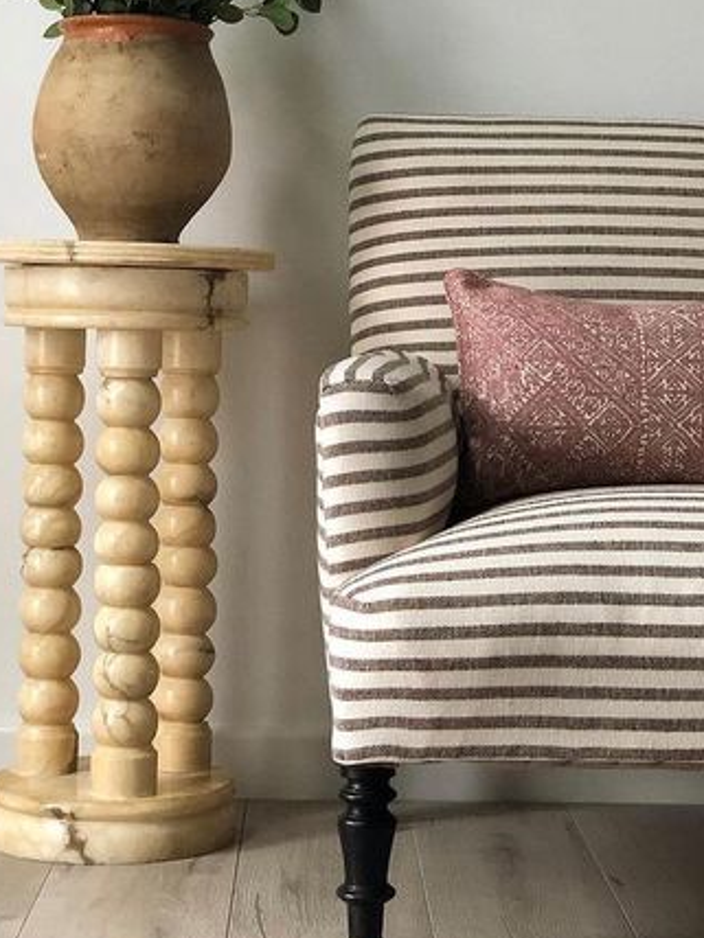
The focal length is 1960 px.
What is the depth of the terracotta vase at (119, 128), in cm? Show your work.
Edge pixels: (131, 15), (131, 241)
Real size ≈ 25.7 cm
Size in the image = 241 - 15 = 226 px
Distance = focal length * real size / size in the image = 1960 * 25.7 / 226 = 222.9 cm
